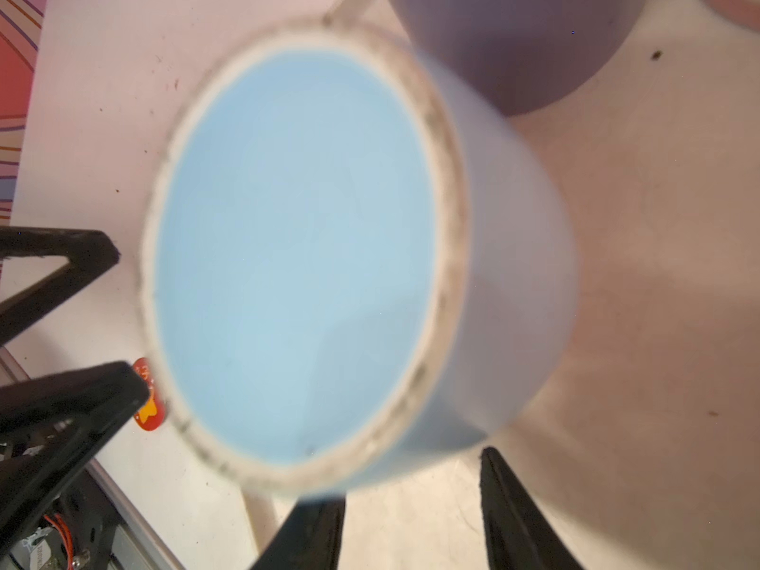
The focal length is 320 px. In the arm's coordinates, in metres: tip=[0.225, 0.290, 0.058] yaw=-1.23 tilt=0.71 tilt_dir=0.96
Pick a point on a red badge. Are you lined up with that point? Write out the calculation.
Red badge: at (151, 416)
Where the gripper would land, going straight down: (451, 420)
Gap right in the image ~ -0.223 m
Gap up in the image ~ -0.024 m
Image right, in the arm's axes = (cos(yaw), sin(yaw)) = (cos(-1.23), sin(-1.23)) = (0.334, -0.942)
Image up, in the arm's axes = (-sin(yaw), cos(yaw)) = (0.942, 0.334)
Move = gap right * image right + gap up * image up = -0.223 * (0.334, -0.942) + (-0.024) * (0.942, 0.334) = (-0.097, 0.202) m
Target = tip + move = (0.225, 0.290) + (-0.097, 0.202) = (0.128, 0.492) m
Distance to move = sqrt((-0.097)**2 + 0.202**2) = 0.224 m
Lined up (within 0.02 m)? 0.224 >= 0.02, so no
